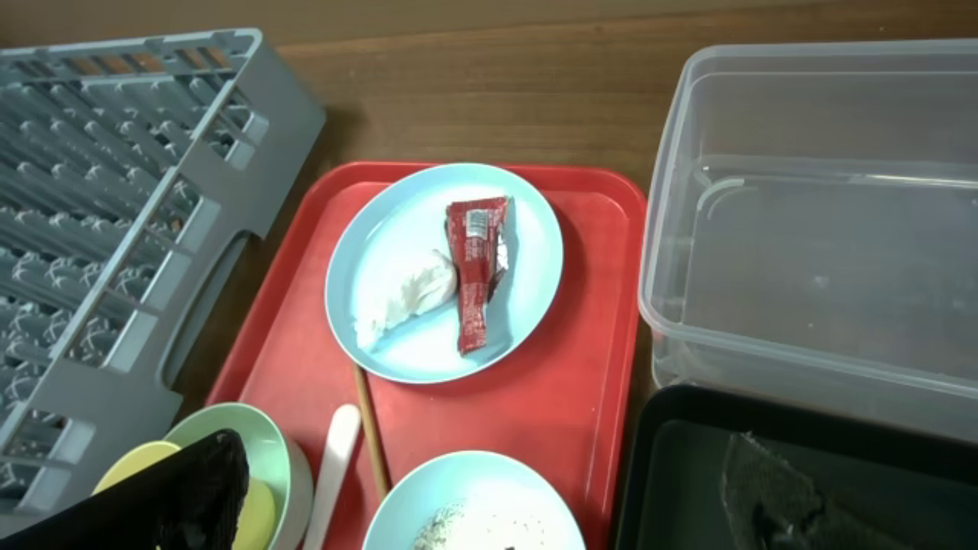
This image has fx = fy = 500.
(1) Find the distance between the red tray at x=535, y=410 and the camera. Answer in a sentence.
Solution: The distance from the camera to the red tray is 32.0cm.
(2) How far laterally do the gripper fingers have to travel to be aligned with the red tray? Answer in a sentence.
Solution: I need to move sideways to line up with the red tray, and the move is 3.2cm to the right.
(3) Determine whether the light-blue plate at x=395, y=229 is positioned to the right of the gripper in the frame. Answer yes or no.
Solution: No
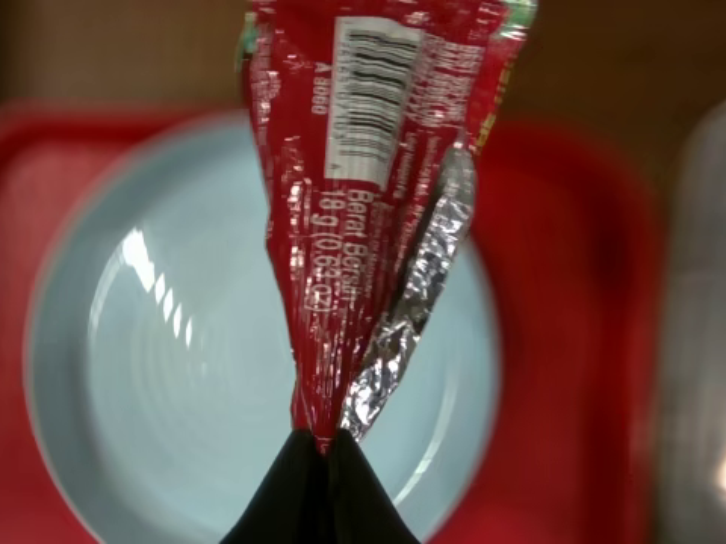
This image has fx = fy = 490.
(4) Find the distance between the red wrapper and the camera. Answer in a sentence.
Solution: The distance from the camera to the red wrapper is 9.6cm.
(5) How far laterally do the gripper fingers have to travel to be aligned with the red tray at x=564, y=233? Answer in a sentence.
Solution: I need to move sideways to line up with the red tray, and the move is 9.5cm to the right.
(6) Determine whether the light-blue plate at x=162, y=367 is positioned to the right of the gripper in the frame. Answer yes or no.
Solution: No
